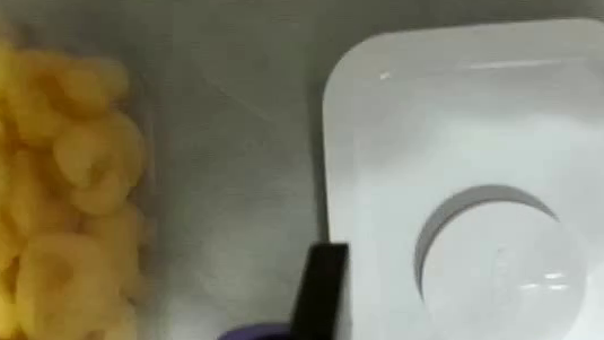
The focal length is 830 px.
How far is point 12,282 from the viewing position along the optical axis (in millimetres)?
253

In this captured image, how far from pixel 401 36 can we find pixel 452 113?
1.29 inches

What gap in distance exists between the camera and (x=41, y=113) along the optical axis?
256 millimetres

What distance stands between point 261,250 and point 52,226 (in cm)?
7.5

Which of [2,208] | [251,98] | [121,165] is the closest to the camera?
[2,208]

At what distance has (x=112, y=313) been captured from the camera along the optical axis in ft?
0.890

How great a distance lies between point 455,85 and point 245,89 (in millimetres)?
75

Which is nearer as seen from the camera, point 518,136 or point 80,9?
point 518,136

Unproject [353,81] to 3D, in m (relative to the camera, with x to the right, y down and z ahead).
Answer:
(0.019, -0.031, 0.295)

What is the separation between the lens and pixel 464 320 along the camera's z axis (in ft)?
0.959

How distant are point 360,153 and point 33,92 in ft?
0.351

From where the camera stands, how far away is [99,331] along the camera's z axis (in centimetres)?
27.0

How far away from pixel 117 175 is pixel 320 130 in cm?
7.2

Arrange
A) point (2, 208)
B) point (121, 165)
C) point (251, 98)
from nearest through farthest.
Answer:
point (2, 208), point (121, 165), point (251, 98)

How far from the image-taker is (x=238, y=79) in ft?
0.997

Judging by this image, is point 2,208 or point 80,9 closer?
point 2,208

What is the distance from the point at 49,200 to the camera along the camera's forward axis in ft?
0.851

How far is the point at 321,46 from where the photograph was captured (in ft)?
0.982

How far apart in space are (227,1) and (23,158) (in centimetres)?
9.2

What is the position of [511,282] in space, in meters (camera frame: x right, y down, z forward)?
(0.075, 0.041, 0.290)

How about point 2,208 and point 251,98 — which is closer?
point 2,208

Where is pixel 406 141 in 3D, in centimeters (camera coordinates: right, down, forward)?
(3.8, -1.0, 29.4)

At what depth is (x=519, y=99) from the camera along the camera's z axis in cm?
28.8
